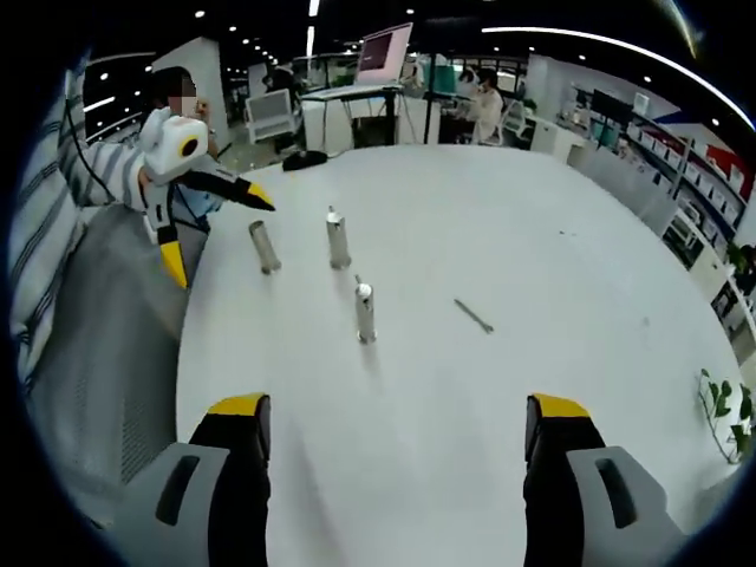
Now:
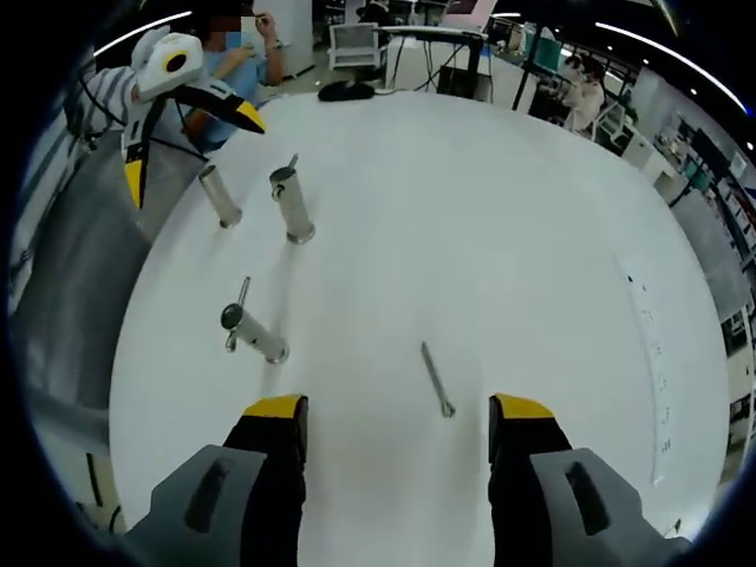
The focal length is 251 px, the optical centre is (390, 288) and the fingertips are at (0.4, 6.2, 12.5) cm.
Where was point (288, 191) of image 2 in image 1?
[339, 229]
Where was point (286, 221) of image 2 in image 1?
[331, 252]
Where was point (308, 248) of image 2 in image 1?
[350, 271]
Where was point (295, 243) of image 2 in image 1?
[339, 270]
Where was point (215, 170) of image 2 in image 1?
[262, 225]
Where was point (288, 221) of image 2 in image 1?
[333, 252]
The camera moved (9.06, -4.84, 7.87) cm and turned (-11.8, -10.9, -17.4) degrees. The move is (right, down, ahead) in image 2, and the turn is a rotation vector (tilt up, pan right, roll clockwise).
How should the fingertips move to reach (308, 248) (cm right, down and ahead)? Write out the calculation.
Match in image 1: (350, 271)
Lens distortion: small
Without the rotation = (350, 271) rotated by (11.8, 10.9, 17.4) degrees = (412, 214)
Parallax in x = 412 - 308 = 104 px
Pixels from centre = 412 - 390 = 22 px
Depth = (focal length * move right - pixels from centre * move ahead) / parallax = (251 * 9.06 - 22 * 7.87) / 104 = (2274.06 - 173.14) / 104 = 2100.92 / 104 = 20.2 cm
Right of the camera: about -6.9 cm
Down from the camera: about -3.3 cm
Offset = (right, down, depth) - fingertips = (-6.9, -3.3, 20.2) - (0.4, 6.2, 12.5) = (-7.3, -9.5, 7.7) cm
Between the fingers? no
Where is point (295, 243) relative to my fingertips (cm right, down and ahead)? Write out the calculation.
Match in image 1: (339, 270)
Lens distortion: small
Without the rotation = (339, 270) rotated by (11.8, 10.9, 17.4) degrees = (402, 210)
Parallax in x = 402 - 295 = 107 px
Pixels from centre = 402 - 390 = 12 px
Depth = (focal length * move right - pixels from centre * move ahead) / parallax = (251 * 9.06 - 12 * 7.87) / 107 = (2274.06 - 94.44) / 107 = 2179.62 / 107 = 20.4 cm
Right of the camera: about -8.2 cm
Down from the camera: about -3.8 cm
Offset = (right, down, depth) - fingertips = (-8.2, -3.8, 20.4) - (0.4, 6.2, 12.5) = (-8.6, -10.0, 7.9) cm
Between the fingers? no
